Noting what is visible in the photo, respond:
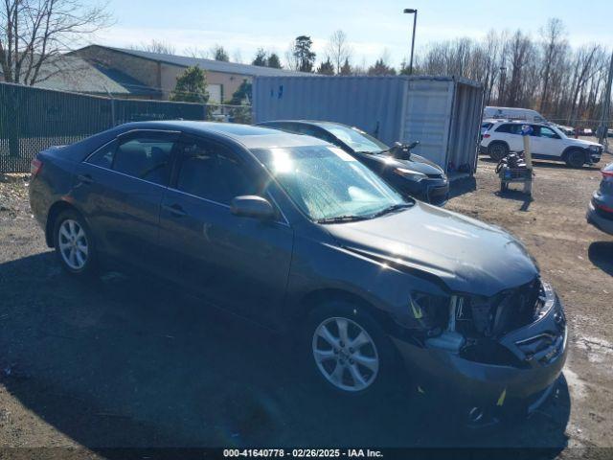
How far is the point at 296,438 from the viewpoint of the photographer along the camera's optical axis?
3.18 m

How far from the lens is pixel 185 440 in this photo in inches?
122

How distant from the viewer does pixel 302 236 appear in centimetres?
358

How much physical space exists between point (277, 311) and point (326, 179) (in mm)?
1210

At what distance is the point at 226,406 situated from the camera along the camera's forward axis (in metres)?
3.45

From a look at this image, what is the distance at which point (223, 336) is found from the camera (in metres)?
4.36

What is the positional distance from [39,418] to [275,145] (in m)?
2.60

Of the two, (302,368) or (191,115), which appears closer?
(302,368)

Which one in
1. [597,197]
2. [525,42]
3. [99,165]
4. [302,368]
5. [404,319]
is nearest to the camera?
[404,319]

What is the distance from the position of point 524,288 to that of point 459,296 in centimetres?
58

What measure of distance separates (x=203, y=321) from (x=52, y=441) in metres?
1.69

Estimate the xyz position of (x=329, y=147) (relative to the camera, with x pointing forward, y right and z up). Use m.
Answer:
(4.95, 0.21, 0.78)

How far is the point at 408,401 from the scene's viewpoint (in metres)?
3.21

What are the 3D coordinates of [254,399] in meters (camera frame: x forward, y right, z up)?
(3.54, -0.35, -1.13)

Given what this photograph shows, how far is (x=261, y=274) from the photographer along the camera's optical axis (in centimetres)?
371

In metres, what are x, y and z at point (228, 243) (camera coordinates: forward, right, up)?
(3.87, -0.57, -0.10)

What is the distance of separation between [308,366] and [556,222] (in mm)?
8005

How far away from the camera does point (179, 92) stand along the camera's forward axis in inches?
1214

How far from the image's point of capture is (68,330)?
4.33m

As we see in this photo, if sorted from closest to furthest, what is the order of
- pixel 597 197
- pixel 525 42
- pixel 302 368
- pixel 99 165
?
pixel 302 368
pixel 99 165
pixel 597 197
pixel 525 42

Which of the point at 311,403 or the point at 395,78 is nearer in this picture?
the point at 311,403

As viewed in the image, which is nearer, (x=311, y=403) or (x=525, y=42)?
(x=311, y=403)

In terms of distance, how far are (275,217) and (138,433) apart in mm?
1621
